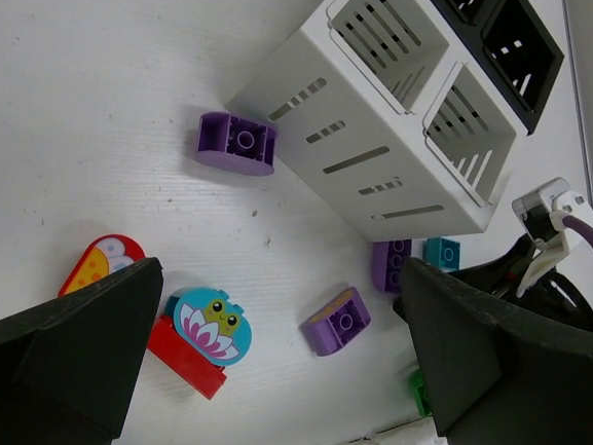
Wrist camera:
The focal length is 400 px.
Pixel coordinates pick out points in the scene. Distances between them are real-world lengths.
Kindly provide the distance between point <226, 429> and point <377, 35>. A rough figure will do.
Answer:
33 cm
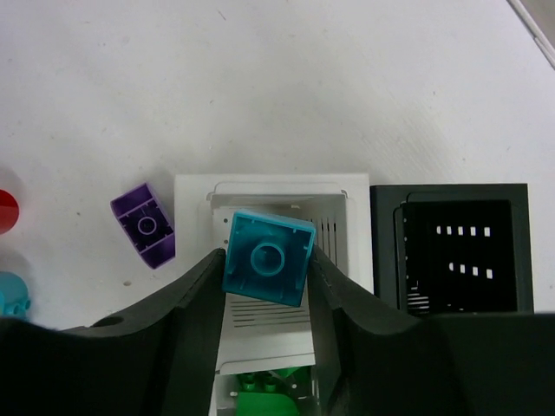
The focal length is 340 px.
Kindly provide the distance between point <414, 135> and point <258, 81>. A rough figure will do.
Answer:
17 cm
